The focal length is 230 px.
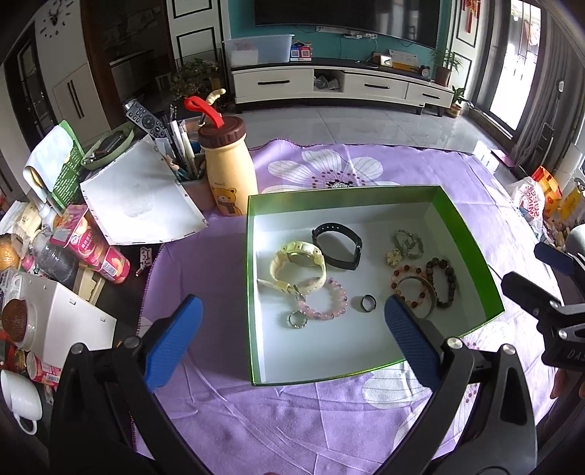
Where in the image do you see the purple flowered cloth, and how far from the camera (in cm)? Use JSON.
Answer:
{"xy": [292, 413], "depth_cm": 17.6}

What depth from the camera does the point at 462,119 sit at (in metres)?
1.844

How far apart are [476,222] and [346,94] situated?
162.0 cm

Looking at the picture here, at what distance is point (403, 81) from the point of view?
1.416 m

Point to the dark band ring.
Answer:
(368, 303)

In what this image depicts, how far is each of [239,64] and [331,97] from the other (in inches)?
29.86

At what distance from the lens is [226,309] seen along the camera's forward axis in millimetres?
248

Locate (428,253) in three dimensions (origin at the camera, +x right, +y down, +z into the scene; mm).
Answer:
(202, 32, 289)

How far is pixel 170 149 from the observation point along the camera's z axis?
296 millimetres

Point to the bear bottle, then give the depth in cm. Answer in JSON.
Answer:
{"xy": [229, 171], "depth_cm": 27.8}

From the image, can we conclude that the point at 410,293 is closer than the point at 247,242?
No

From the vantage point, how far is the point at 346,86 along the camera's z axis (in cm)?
146.7

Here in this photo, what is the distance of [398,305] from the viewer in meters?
0.093

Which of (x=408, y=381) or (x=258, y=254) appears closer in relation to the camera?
(x=408, y=381)

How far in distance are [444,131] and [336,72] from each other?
109.3cm

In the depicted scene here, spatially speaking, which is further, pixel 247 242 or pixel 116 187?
pixel 116 187

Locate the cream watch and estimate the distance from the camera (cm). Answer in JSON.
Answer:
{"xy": [298, 266], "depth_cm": 28.3}

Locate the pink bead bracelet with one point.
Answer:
(327, 299)

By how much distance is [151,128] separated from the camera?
32.3 cm

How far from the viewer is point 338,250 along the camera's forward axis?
0.297 meters

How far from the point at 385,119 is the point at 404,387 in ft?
6.114

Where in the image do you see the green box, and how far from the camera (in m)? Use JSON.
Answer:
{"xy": [464, 234], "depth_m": 0.232}

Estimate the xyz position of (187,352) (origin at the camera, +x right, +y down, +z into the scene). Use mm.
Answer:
(-122, 140, 212)
